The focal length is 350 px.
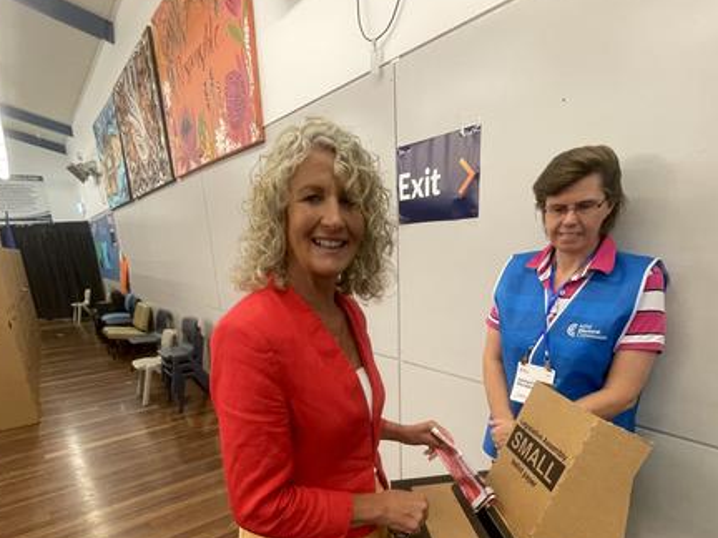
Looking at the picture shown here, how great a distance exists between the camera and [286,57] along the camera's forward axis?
220cm

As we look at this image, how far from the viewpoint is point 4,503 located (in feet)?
7.48

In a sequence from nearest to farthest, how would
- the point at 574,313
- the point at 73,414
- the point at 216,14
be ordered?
1. the point at 574,313
2. the point at 216,14
3. the point at 73,414

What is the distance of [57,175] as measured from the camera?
9879 millimetres

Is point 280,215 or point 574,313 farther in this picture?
point 574,313

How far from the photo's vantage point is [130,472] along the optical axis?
2572 millimetres

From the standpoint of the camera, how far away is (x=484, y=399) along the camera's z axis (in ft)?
4.59

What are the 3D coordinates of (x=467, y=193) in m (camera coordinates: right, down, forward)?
(0.42, -0.29, 1.38)

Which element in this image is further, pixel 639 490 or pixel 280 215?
pixel 639 490

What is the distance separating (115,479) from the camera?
250 cm

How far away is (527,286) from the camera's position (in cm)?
104

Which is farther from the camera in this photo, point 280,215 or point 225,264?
point 225,264

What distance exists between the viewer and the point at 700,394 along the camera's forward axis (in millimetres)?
919

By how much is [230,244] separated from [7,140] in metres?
10.4

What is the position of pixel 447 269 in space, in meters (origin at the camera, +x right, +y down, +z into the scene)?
(0.38, 0.01, 1.50)

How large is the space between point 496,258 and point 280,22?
2.00 meters

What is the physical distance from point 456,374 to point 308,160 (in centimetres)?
117

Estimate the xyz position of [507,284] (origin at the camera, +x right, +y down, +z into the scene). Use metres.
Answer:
(0.46, 0.05, 1.10)

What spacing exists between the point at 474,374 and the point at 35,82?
9.08 metres

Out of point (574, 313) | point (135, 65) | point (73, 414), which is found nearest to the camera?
point (574, 313)

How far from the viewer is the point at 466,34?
1.31 meters

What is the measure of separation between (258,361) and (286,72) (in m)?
2.16

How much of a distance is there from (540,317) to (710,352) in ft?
1.32
